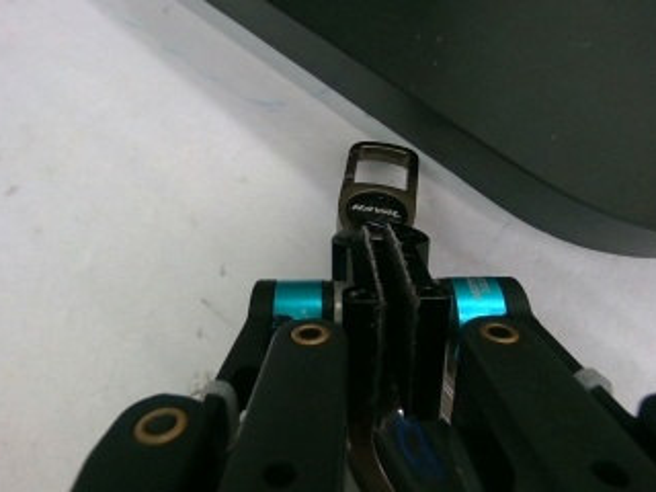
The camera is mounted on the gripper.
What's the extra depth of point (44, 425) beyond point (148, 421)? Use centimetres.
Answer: Around 8.8 cm, I think.
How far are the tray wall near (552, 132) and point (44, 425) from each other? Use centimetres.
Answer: Straight line: 19.1 cm.
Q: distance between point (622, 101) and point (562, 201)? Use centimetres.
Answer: Roughly 5.7 cm in a straight line.
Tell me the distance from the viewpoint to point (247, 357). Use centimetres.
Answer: Point (247, 357) sits about 7.6 cm away.
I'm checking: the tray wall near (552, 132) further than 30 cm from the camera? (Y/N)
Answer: N
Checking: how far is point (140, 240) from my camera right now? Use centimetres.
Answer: 15.3 cm from the camera.
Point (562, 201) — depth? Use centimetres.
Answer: Close to 11.7 cm.
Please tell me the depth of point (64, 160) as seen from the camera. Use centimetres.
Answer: 16.1 cm or so.
